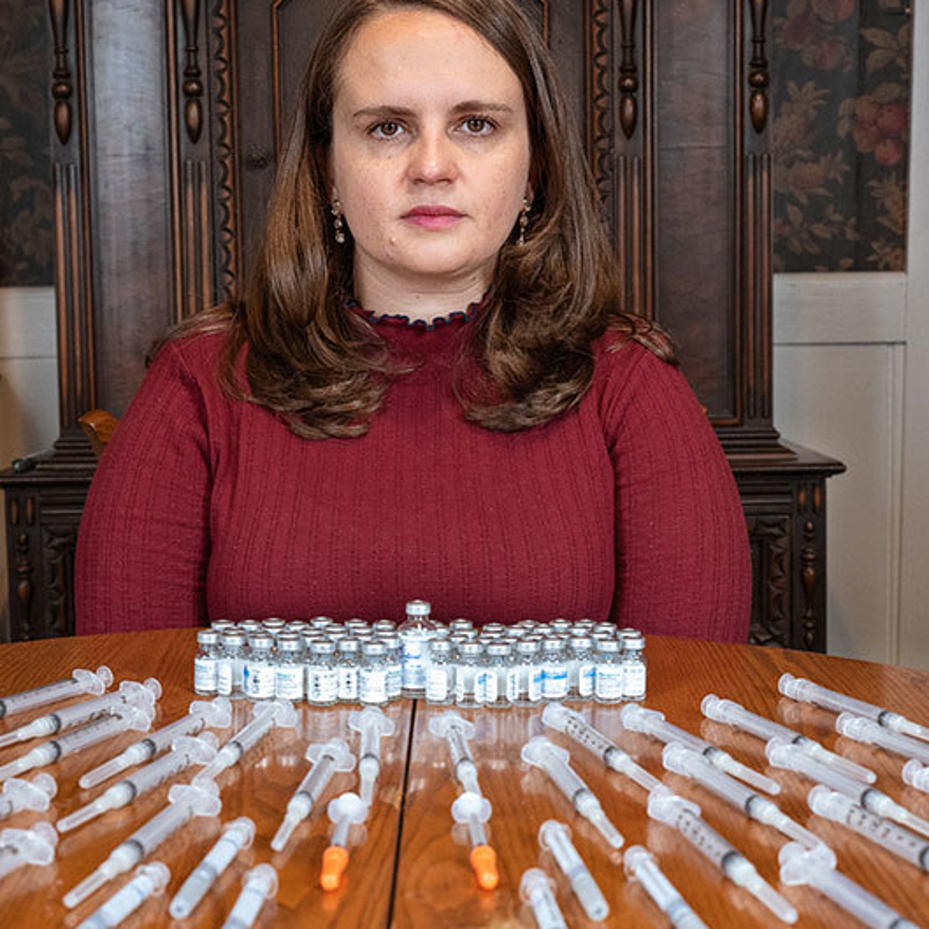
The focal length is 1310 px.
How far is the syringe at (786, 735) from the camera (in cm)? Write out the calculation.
Endpoints: (701, 702), (875, 774)
True size ≈ 12.6 cm
Size in pixels = √((875 − 701)² + (774 − 702)²) = 188 px
Depth = focal length × true size ÷ size in pixels = 1310 × 12.6 ÷ 188 = 87.8 cm
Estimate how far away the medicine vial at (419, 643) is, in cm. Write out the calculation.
Endpoints: (421, 599), (405, 697)
True size ≈ 7.2 cm
Size in pixels = √((421 − 405)² + (697 − 599)²) = 99 px
Depth = focal length × true size ÷ size in pixels = 1310 × 7.2 ÷ 99 = 95.3 cm
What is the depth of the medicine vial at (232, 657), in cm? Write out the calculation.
Endpoints: (233, 626), (229, 697)
True size ≈ 5.2 cm
Size in pixels = √((233 − 229)² + (697 − 626)²) = 71 px
Depth = focal length × true size ÷ size in pixels = 1310 × 5.2 ÷ 71 = 95.9 cm
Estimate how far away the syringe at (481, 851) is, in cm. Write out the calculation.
Endpoints: (468, 791), (482, 890)
True size ≈ 5.5 cm
Size in pixels = √((482 − 468)² + (890 − 791)²) = 100 px
Depth = focal length × true size ÷ size in pixels = 1310 × 5.5 ÷ 100 = 72.0 cm
